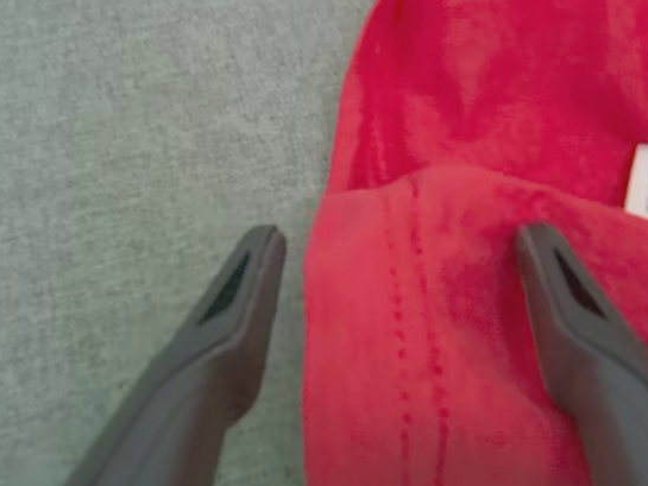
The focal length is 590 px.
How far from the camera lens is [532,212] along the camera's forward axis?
0.097 m

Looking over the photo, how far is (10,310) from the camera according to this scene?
0.111 m

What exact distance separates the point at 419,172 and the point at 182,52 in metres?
0.064

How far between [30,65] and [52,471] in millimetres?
84

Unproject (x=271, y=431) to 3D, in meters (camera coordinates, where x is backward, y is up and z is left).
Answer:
(-0.102, -0.030, 0.008)

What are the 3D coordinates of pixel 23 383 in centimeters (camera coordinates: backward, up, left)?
(-10.7, -2.3, 5.0)

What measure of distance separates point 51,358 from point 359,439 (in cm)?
5.6

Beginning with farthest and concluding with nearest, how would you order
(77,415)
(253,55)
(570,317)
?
(253,55), (77,415), (570,317)

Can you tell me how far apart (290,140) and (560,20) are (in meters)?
0.059

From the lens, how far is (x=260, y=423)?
0.102m

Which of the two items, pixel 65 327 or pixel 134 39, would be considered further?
pixel 134 39

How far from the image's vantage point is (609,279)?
95mm

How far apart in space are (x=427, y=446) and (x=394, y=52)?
76mm

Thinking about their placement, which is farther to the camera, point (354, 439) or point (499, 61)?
point (499, 61)

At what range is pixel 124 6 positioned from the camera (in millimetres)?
138

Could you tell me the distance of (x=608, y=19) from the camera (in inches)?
4.10

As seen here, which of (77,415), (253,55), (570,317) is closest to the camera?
(570,317)

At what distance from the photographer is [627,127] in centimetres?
10.7

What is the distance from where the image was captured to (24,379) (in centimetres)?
10.7

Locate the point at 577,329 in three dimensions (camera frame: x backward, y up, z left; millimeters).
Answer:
(-76, -11, -33)

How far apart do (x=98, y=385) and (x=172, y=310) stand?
0.016 m

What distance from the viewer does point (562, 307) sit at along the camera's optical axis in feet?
0.262

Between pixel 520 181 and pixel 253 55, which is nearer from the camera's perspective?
pixel 520 181
